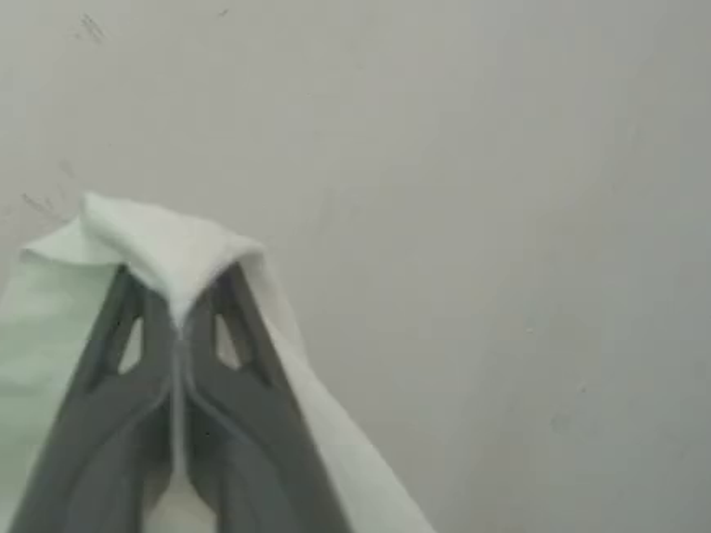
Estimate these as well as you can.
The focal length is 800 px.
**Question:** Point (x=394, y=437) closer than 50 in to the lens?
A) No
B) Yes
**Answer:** B)

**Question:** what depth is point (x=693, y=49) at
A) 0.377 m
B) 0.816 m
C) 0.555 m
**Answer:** C)

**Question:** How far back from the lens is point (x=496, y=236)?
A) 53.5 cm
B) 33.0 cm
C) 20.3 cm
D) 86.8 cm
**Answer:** A)

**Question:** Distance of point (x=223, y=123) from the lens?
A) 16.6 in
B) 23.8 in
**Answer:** A)

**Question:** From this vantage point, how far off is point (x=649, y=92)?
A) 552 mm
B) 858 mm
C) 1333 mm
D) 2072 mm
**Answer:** A)

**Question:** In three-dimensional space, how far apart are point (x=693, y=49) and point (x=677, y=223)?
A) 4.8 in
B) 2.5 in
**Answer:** A)

